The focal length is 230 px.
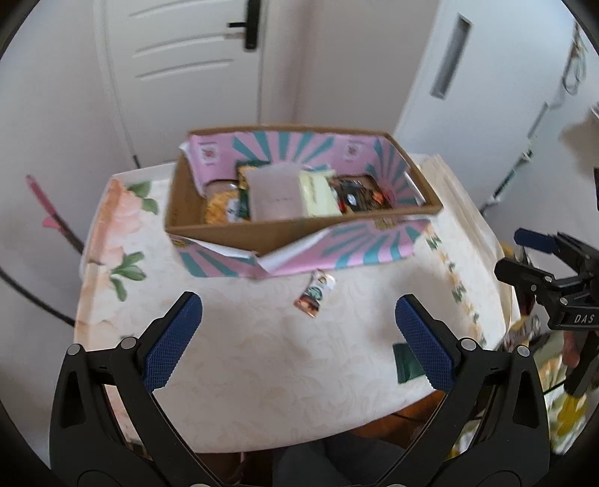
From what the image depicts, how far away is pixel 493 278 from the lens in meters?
0.31

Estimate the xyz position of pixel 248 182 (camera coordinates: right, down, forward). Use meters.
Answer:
(-0.061, -0.055, 0.270)

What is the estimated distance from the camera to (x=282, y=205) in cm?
26.3

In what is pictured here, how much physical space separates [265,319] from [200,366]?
95 millimetres

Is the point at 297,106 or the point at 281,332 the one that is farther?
the point at 297,106

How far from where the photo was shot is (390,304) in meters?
0.27

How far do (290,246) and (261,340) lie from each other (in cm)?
11.4

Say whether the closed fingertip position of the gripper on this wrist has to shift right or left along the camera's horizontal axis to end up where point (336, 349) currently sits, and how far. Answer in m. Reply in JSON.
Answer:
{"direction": "right", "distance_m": 0.042}

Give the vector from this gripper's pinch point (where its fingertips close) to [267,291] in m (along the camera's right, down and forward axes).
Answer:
(-0.038, 0.041, 0.138)

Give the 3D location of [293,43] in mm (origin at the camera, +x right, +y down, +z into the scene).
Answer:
(-29, -843, 806)

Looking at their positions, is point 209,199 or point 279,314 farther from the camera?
point 209,199

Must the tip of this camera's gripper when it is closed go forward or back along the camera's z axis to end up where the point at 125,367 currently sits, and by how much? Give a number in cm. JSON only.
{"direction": "back", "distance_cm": 8.2}

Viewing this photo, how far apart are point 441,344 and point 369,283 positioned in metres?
0.23

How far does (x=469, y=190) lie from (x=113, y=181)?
1.06m

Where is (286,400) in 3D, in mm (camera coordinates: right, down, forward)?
(-14, 180, 192)

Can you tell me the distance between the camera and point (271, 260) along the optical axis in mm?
209

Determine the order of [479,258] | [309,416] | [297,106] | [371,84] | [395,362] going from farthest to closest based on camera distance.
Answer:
[297,106] → [371,84] → [479,258] → [395,362] → [309,416]

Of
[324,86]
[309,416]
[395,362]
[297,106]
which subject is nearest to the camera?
[309,416]

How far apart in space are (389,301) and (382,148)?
24.3 cm

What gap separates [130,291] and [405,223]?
35.6 centimetres

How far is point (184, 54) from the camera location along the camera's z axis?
0.71 m

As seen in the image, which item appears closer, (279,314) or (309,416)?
(309,416)

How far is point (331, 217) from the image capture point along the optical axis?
0.693 feet

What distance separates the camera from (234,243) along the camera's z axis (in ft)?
0.69

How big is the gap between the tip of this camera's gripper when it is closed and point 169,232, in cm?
13.2

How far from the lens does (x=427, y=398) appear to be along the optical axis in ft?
0.65

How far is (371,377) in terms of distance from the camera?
21.4cm
